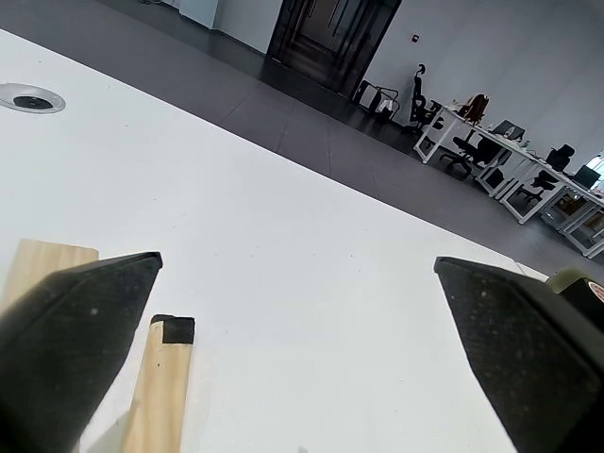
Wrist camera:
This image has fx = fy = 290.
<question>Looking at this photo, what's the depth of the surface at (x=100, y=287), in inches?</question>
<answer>~3 in</answer>
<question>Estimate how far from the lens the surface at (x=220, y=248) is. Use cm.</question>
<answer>~24 cm</answer>
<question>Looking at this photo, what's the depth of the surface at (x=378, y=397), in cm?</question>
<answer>~20 cm</answer>
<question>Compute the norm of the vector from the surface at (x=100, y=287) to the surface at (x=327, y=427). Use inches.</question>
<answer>~6 in</answer>
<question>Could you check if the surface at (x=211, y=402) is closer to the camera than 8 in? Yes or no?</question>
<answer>yes</answer>
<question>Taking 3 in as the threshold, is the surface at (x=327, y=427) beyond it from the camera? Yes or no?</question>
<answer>yes</answer>
